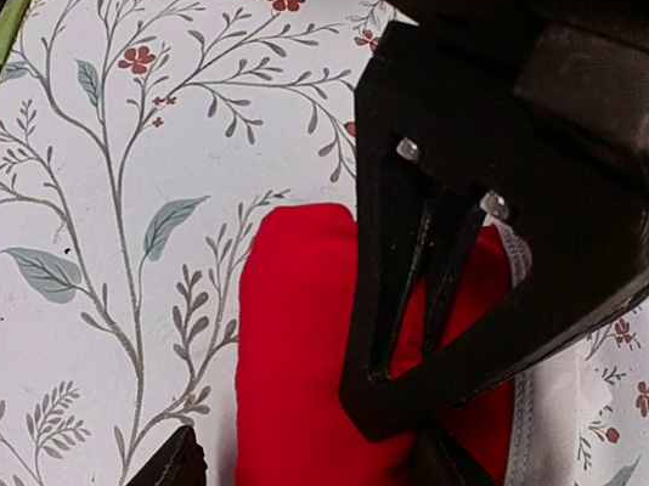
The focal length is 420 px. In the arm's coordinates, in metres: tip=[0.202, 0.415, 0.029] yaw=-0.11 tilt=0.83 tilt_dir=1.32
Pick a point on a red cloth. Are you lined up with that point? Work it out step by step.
Red cloth: at (306, 470)
Spot straight below the gripper: (307, 443)
Error right in the image ≈ -0.001 m
Error up in the image ≈ -0.006 m
Image right, in the arm's axes = (cos(yaw), sin(yaw)) = (cos(-0.11), sin(-0.11)) = (0.994, -0.110)
Image up, in the arm's axes = (-sin(yaw), cos(yaw)) = (0.110, 0.994)
Move = error right × image right + error up × image up = -0.001 × (0.994, -0.110) + (-0.006) × (0.110, 0.994) = (-0.002, -0.006) m
Target = tip + move = (0.202, 0.415) + (-0.002, -0.006) = (0.200, 0.409) m
Distance to move = √((-0.002)² + (-0.006)²) = 0.006 m
Lined up (within 0.02 m)? 0.006 < 0.02, so yes
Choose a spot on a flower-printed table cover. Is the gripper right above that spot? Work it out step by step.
Flower-printed table cover: at (171, 106)
Spot straight below the gripper: (307, 443)
Error right in the image ≈ -0.047 m
Error up in the image ≈ 0.114 m
Image right, in the arm's axes = (cos(yaw), sin(yaw)) = (cos(-0.11), sin(-0.11)) = (0.994, -0.110)
Image up, in the arm's axes = (-sin(yaw), cos(yaw)) = (0.110, 0.994)
Move = error right × image right + error up × image up = -0.047 × (0.994, -0.110) + 0.114 × (0.110, 0.994) = (-0.034, 0.118) m
Target = tip + move = (0.202, 0.415) + (-0.034, 0.118) = (0.168, 0.533) m
Distance to move = √((-0.034)² + 0.118²) = 0.123 m
Lined up (within 0.02 m)? 0.123 ≥ 0.02, so no
